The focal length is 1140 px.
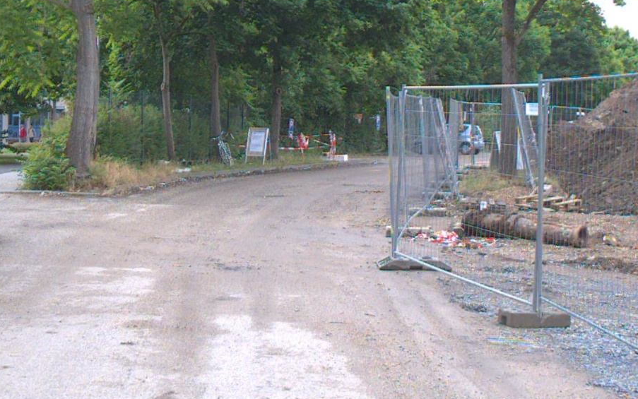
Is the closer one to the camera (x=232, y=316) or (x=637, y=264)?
(x=232, y=316)

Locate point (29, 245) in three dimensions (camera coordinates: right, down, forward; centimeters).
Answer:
(-358, 55, 1393)

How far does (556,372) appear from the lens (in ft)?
25.6

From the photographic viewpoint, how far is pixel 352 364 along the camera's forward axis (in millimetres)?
7814

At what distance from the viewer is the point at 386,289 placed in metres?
11.3

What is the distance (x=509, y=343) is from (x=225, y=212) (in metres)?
11.3

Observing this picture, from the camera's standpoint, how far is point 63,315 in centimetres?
909

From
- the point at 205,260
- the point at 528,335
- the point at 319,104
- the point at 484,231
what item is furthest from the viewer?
the point at 319,104

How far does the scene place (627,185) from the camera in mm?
22362

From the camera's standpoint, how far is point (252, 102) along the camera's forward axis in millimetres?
46125

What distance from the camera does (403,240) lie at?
51.4ft

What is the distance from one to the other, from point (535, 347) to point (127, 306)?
3.40 m

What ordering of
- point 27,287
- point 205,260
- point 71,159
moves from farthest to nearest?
point 71,159 → point 205,260 → point 27,287

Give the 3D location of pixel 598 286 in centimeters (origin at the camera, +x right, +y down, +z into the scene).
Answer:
(283, 83, 1201)

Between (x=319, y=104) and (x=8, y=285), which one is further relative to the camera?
(x=319, y=104)

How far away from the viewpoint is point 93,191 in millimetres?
22773

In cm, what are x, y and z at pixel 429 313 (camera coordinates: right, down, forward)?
(93, 92, 995)

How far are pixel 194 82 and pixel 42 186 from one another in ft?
74.6

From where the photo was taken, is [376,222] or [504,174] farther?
[504,174]

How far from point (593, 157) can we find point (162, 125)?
11609 mm

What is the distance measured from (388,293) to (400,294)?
0.35 ft

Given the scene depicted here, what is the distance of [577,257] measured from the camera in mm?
13977

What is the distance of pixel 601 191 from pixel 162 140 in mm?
13021
